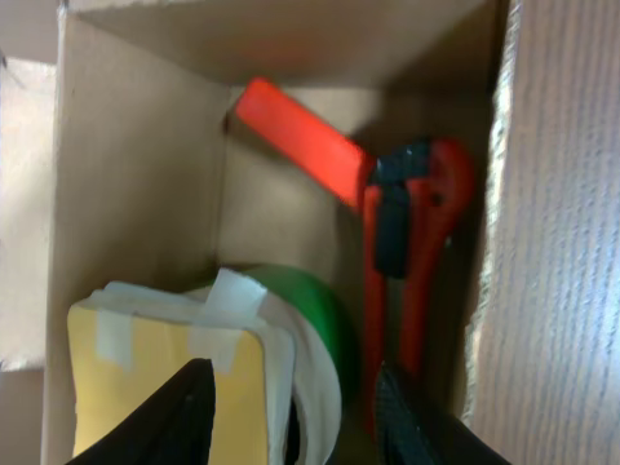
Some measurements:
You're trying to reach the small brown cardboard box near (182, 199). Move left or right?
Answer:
Left.
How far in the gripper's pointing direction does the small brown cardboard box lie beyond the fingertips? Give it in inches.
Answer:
4.9 inches.
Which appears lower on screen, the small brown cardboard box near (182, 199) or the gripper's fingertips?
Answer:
The gripper's fingertips.
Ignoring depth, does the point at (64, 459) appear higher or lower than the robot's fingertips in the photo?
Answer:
Lower.
